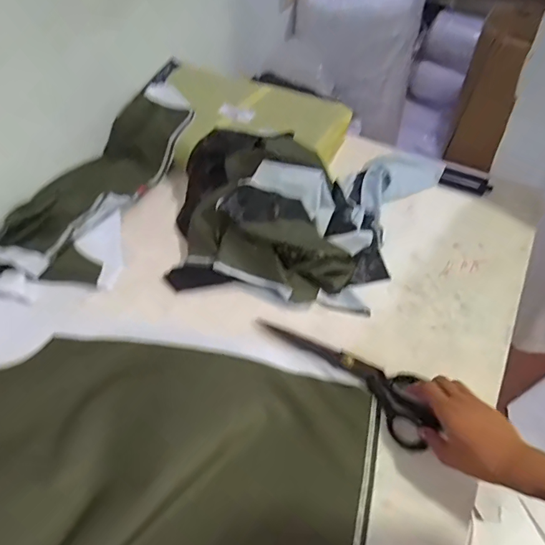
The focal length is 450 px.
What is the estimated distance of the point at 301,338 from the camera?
0.649 m

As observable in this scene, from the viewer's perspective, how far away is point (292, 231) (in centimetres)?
69.7

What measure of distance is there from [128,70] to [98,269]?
0.457 m

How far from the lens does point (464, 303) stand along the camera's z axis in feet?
2.284

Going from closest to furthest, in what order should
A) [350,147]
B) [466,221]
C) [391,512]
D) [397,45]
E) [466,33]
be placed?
[391,512], [466,221], [350,147], [397,45], [466,33]

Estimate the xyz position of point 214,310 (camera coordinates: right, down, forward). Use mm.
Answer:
(-89, 58, 689)

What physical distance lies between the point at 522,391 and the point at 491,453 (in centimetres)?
112.6

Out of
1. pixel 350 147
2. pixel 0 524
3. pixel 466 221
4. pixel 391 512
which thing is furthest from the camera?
pixel 350 147

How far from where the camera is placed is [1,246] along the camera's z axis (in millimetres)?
717

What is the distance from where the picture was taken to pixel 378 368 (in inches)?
24.34

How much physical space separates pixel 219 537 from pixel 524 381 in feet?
3.785

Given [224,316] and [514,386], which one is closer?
[224,316]

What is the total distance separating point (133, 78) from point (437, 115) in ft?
5.649

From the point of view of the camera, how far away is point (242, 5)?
1.260 metres

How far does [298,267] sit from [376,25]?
0.995 m

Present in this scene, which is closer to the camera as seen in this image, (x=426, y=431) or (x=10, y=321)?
(x=426, y=431)

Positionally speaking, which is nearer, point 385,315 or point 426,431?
point 426,431

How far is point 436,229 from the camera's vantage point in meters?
0.784

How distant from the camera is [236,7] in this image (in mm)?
1263

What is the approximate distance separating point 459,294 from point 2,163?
754mm

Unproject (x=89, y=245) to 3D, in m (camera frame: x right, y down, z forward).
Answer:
(-0.312, -0.045, 0.763)

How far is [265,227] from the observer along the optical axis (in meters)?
0.707

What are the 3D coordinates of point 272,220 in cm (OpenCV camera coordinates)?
(0.0, -8.3, 71.0)
